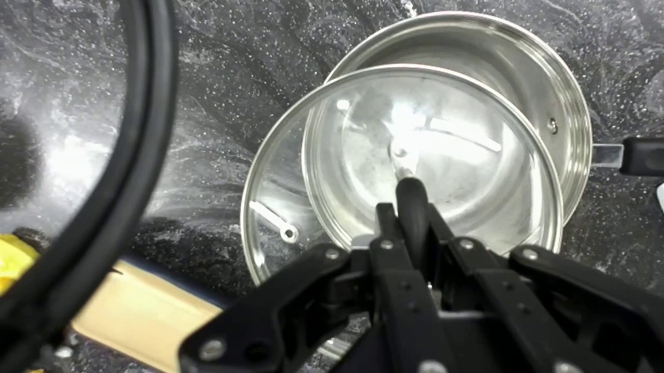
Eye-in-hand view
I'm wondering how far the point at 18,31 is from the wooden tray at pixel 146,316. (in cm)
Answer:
29.4
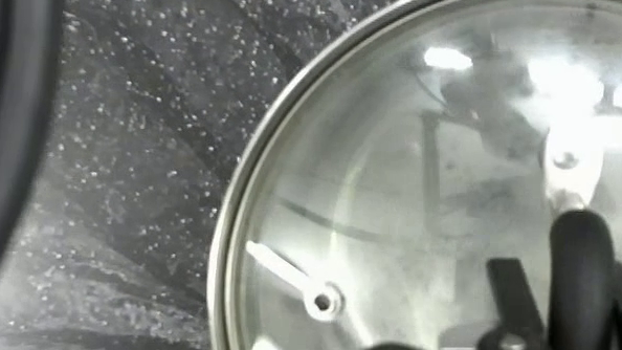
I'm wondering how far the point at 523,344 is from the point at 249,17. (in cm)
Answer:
20.4
